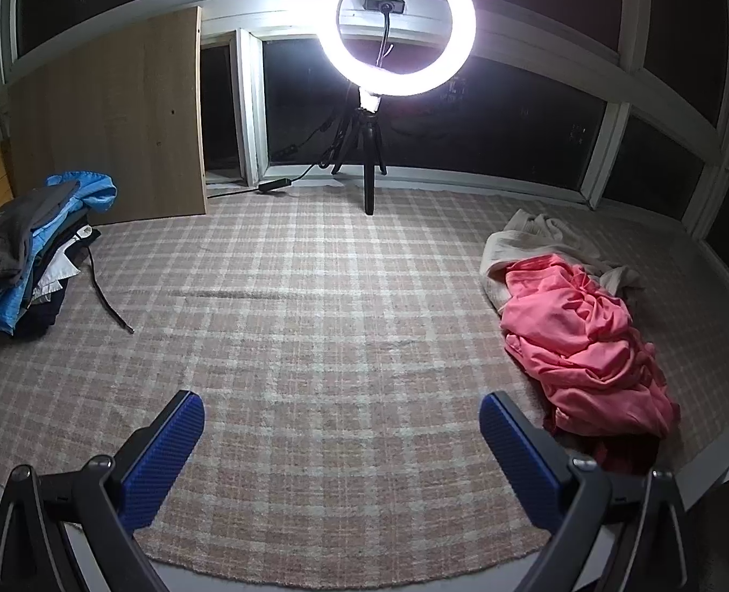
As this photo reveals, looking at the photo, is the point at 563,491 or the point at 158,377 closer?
the point at 563,491

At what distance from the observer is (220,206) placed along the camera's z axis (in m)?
0.588

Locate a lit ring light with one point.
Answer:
[400, 22]

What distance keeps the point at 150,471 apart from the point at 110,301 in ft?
1.506

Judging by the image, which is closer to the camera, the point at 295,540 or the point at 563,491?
the point at 563,491

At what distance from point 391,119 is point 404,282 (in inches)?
15.91

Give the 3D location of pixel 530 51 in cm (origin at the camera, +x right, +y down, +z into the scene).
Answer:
(34.3, -48.2, 47.1)

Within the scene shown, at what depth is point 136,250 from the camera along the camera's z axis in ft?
1.577

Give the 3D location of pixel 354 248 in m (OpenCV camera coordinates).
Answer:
(-0.015, -0.074, 0.516)

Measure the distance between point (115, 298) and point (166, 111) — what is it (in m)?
0.342

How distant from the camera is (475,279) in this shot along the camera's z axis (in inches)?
19.09

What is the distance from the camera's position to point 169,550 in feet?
0.627

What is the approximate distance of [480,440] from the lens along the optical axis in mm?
305

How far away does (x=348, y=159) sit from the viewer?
700 millimetres

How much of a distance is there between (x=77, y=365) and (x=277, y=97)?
2.017 ft

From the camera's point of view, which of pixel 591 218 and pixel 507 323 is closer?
pixel 507 323

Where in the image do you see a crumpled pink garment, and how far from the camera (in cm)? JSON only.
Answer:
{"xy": [582, 347], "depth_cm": 32.0}

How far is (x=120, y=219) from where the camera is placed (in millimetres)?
556

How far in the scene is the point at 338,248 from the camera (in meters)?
0.513
